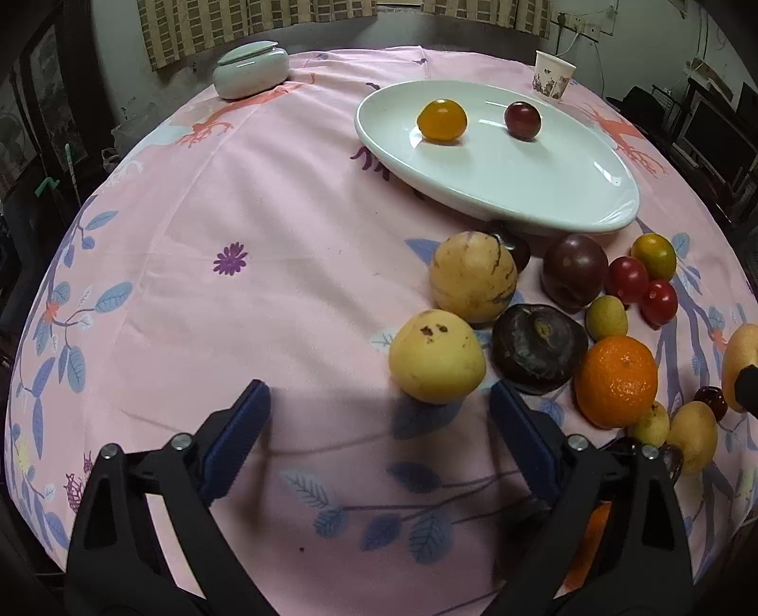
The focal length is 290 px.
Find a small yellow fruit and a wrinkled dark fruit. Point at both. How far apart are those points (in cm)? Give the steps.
Small yellow fruit: at (436, 358), depth ≈ 9.6 cm
Wrinkled dark fruit: at (538, 348), depth ≈ 10.8 cm
Offset in the image plane ≈ 4.7 cm
Depth offset = 10.8 − 9.6 = 1.2 cm
Straight-line distance = √(offset in the image plane² + depth offset²) = √(4.7² + 1.2²) = 4.9 cm
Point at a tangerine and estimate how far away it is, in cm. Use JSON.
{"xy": [618, 382], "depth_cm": 8.9}
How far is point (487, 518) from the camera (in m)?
0.09
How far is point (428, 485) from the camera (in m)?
0.10
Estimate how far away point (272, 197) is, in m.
0.20
